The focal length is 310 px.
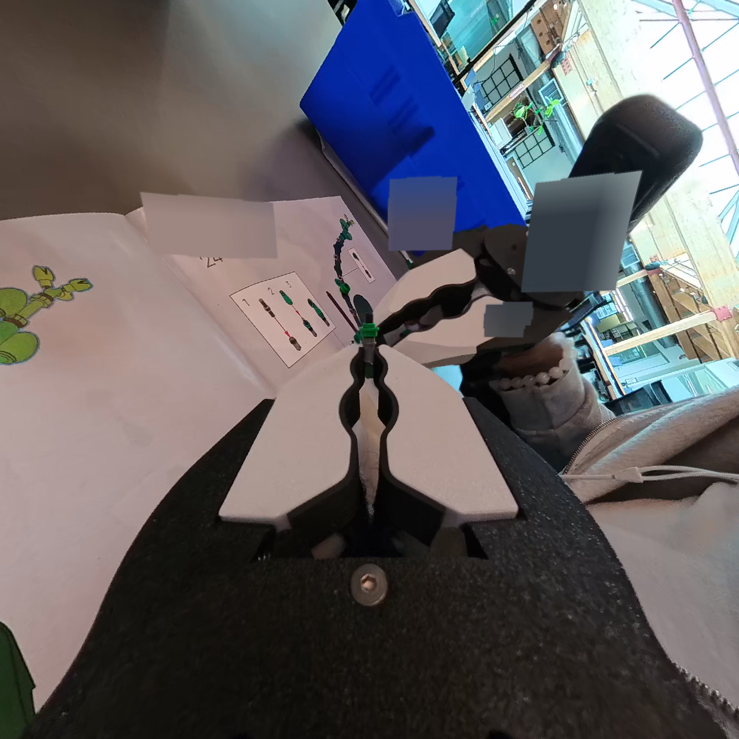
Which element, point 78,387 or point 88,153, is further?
point 88,153

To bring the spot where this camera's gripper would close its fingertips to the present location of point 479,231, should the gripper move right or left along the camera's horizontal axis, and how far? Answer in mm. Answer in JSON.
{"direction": "right", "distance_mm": 76}

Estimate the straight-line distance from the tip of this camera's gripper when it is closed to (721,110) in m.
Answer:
6.99

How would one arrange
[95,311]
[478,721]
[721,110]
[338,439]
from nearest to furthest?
[478,721] < [338,439] < [95,311] < [721,110]

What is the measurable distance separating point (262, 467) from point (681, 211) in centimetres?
675.1

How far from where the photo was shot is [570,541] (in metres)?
0.06

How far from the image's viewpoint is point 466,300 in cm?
20.3

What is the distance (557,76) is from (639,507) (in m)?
7.12

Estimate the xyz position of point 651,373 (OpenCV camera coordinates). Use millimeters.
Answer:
(4363, 57, 4792)

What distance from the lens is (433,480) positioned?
71 mm

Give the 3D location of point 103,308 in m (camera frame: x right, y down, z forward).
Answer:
(-0.090, -0.021, 0.105)

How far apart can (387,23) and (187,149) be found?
0.559 feet

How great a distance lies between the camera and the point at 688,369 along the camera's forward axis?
458.2cm

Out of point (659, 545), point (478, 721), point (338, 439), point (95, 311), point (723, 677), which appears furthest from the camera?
point (659, 545)

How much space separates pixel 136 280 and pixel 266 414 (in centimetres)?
7.9

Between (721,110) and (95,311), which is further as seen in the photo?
(721,110)

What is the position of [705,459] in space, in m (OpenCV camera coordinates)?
(0.242, 0.065, 0.223)

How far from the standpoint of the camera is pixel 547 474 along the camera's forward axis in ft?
0.23

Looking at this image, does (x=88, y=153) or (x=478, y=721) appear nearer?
(x=478, y=721)

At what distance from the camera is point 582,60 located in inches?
183.00

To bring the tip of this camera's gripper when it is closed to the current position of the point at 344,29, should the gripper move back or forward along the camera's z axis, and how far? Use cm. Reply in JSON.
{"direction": "forward", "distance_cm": 7.6}

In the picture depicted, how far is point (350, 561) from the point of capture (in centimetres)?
5.2

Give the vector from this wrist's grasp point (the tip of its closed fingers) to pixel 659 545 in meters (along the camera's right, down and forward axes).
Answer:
(0.171, 0.112, 0.039)

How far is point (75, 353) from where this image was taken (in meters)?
0.09

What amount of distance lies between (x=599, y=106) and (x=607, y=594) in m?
6.98

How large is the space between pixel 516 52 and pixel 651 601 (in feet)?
23.65

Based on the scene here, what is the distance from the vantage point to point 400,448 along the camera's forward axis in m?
0.08
